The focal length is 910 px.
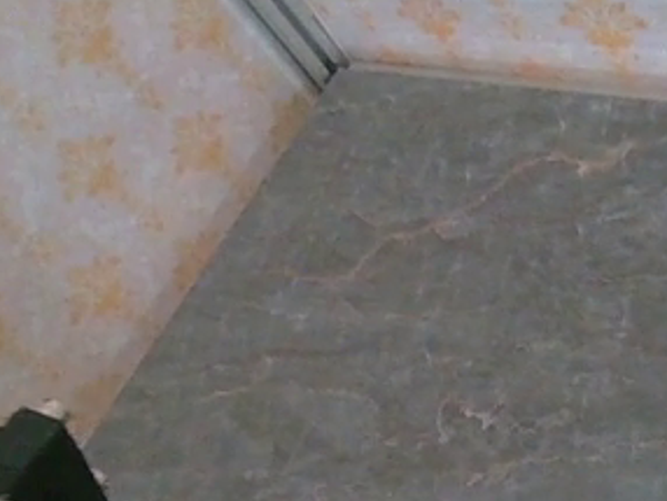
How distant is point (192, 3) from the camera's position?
716mm

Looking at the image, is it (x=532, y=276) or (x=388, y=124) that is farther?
(x=388, y=124)

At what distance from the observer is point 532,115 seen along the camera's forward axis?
23.20 inches

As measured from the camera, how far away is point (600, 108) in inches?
22.01

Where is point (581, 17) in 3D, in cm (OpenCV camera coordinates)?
(14.9, -13.9, 55.7)

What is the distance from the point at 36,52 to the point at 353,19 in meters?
0.23

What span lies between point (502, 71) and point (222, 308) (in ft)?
0.84

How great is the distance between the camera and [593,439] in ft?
1.42

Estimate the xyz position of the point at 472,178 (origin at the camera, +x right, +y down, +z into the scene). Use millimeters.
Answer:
(89, -45, 588)

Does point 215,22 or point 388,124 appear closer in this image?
point 388,124

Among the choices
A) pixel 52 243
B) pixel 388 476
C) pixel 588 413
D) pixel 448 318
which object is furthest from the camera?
pixel 52 243

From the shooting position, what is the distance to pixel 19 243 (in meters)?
0.66

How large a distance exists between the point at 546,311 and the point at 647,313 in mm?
57

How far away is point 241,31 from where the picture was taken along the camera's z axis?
74.8 centimetres

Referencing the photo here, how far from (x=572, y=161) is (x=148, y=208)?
338 mm

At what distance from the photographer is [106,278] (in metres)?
0.71

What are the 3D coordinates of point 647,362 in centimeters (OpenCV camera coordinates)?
(15.5, 5.5, 44.1)

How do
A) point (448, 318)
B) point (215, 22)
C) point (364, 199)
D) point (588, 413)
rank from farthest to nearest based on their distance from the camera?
point (215, 22)
point (364, 199)
point (448, 318)
point (588, 413)

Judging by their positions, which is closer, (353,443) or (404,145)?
(353,443)

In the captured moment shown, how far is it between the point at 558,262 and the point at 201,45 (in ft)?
1.17

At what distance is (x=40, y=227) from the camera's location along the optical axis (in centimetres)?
67.2

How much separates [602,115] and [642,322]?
6.03 inches

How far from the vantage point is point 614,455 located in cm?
42.2
